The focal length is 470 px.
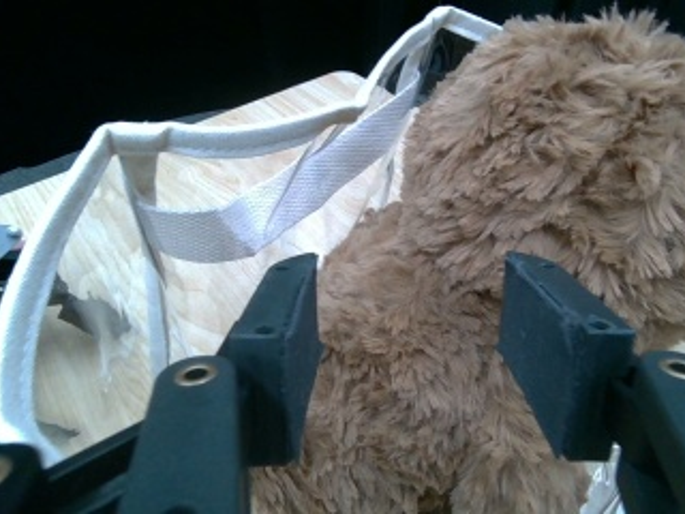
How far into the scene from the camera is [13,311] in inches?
4.18

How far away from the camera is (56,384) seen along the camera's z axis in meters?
0.32

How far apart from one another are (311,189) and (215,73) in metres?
1.32

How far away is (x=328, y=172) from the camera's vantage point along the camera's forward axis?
0.23 m

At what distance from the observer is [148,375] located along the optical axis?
1.051 feet

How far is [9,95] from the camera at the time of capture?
116.3cm

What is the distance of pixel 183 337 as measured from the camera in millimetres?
342

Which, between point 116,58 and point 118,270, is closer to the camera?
point 118,270

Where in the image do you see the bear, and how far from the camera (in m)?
(583, 161), 0.127 m

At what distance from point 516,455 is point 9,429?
0.445 ft

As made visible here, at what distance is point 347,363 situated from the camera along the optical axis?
0.552 feet

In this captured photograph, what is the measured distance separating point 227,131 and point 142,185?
3.5 cm

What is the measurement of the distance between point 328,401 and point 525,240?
3.53 inches

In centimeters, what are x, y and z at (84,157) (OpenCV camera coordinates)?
(-6.6, -2.6, 12.4)

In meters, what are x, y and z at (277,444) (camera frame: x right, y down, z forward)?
(-0.011, 0.031, 0.077)

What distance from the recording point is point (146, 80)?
129.7 centimetres

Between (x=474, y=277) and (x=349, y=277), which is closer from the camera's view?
(x=474, y=277)

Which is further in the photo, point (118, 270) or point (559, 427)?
point (118, 270)
